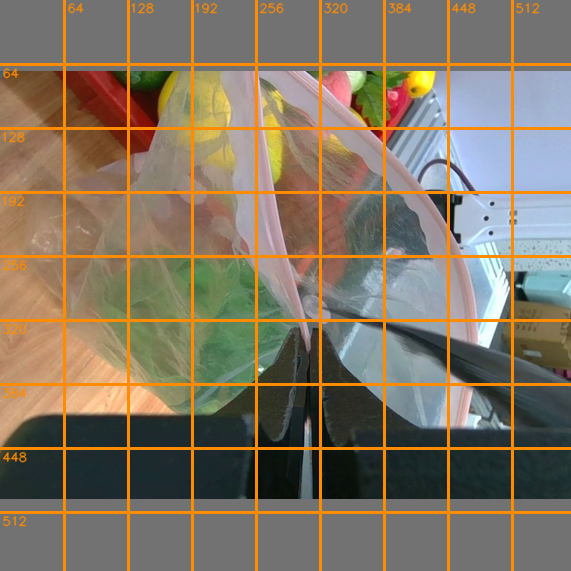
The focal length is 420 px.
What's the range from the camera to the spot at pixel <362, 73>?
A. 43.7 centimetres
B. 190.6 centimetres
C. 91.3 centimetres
A.
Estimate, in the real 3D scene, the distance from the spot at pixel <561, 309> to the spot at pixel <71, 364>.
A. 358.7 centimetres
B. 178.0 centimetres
A.
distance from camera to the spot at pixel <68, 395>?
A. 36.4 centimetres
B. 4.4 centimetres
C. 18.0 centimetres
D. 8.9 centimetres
A.
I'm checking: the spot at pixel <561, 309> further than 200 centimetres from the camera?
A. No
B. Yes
B.
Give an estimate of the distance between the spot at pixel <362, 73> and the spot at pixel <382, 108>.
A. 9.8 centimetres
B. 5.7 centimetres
B.
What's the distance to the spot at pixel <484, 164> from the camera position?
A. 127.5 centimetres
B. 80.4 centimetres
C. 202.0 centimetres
B.
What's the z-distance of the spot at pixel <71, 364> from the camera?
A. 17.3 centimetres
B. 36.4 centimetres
B.
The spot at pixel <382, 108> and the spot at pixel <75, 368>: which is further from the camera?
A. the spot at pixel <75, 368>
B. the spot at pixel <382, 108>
B.
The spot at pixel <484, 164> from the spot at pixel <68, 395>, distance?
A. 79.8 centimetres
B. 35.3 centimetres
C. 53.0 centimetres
A.
